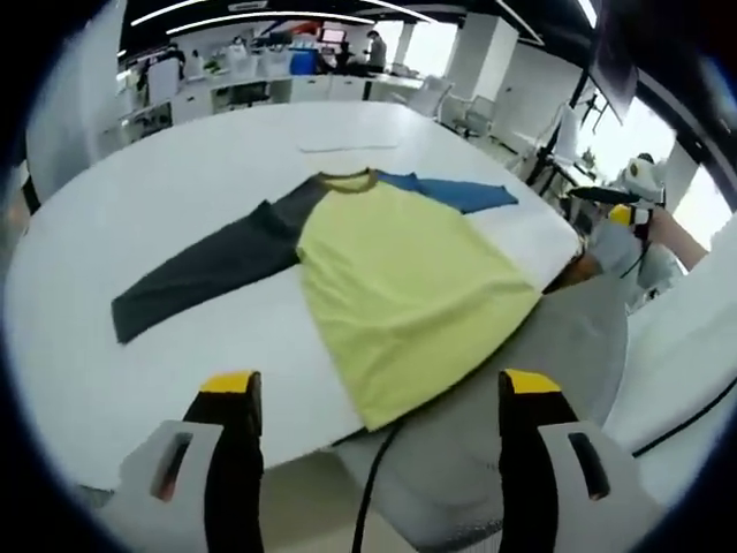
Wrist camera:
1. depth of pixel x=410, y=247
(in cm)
about 39.0 centimetres
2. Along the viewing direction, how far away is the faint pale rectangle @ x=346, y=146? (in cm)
about 60.5 centimetres
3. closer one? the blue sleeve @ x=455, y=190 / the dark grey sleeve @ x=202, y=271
the dark grey sleeve
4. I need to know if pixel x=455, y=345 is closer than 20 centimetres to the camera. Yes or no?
no
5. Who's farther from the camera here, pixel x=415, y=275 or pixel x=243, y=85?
pixel x=243, y=85
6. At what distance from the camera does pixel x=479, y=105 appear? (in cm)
about 294.9 centimetres
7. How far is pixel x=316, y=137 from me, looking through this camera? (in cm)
about 62.2 centimetres
